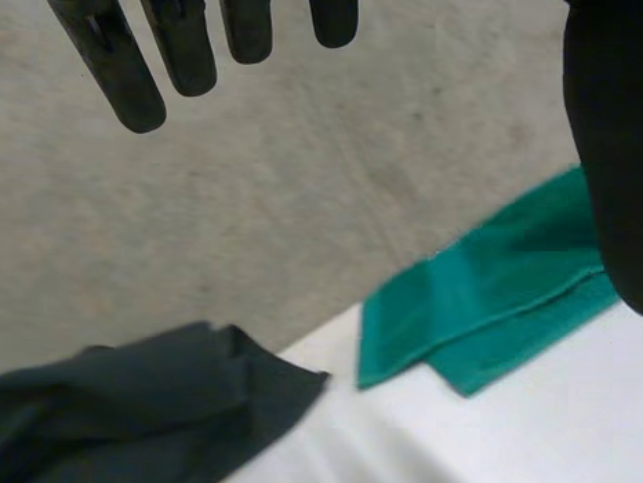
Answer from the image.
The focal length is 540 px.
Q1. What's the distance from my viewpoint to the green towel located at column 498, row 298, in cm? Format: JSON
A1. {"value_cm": 38.0}

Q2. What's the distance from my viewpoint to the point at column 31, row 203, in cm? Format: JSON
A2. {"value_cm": 53.5}

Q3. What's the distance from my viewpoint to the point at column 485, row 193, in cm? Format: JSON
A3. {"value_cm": 65.7}

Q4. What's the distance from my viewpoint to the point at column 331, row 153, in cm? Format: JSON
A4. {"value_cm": 60.8}

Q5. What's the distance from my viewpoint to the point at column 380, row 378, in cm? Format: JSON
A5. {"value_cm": 37.6}

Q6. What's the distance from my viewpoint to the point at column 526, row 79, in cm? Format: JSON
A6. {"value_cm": 66.7}

